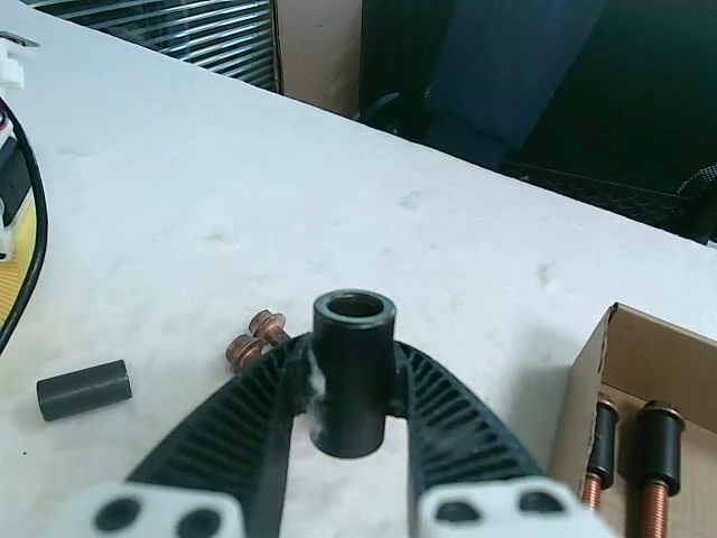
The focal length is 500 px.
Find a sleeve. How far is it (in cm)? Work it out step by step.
Location: (355, 392)
Edge pixels: (345, 457), (358, 289)
Apparent size = sqrt((358 - 345)^2 + (457 - 289)^2) = 169 px
True size: about 4.3 cm
Depth = focal length * true size / apparent size = 500 * 4.3 / 169 = 12.7 cm
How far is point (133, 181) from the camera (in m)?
0.358
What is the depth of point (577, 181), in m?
0.649
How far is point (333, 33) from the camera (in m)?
1.360
